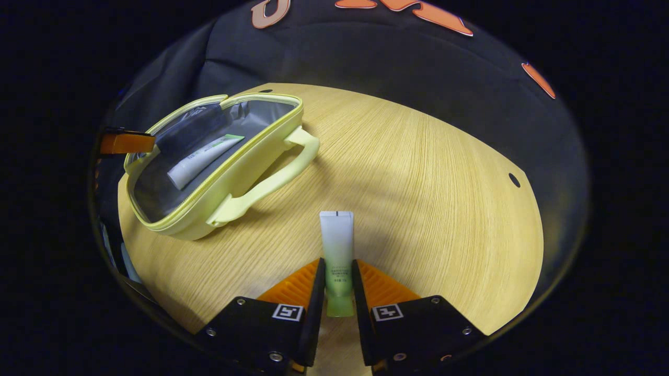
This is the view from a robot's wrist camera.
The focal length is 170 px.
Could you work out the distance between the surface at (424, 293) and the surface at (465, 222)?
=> Around 5.1 in, point to point.
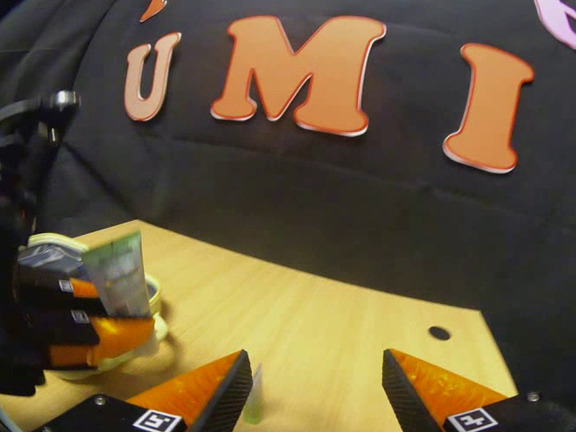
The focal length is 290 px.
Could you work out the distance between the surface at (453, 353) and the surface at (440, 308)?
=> Around 7.2 in, point to point.
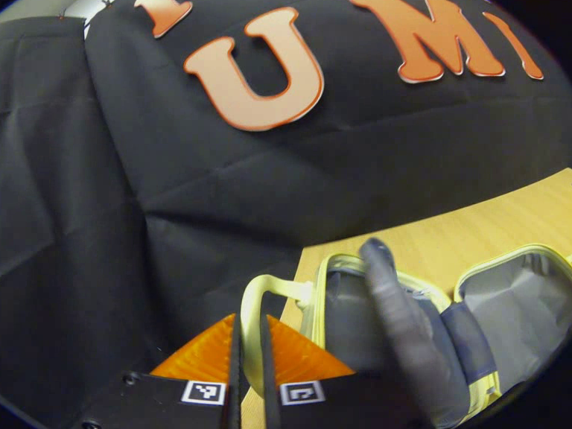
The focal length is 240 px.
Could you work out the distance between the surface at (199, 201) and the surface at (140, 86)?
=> Around 17.5 in, point to point.
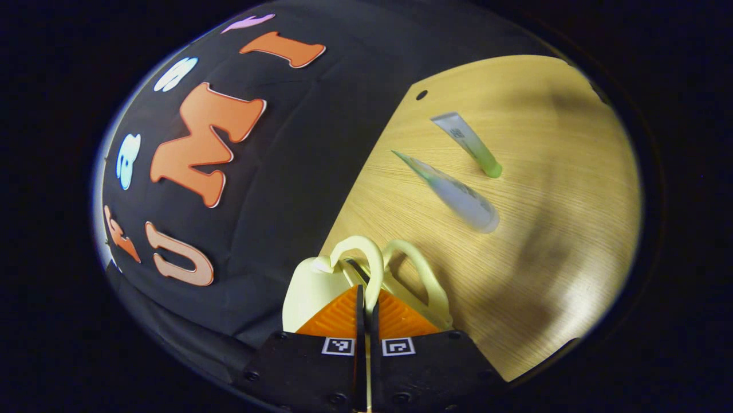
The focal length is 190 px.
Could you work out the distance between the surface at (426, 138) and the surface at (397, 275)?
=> Around 12.6 in, point to point.
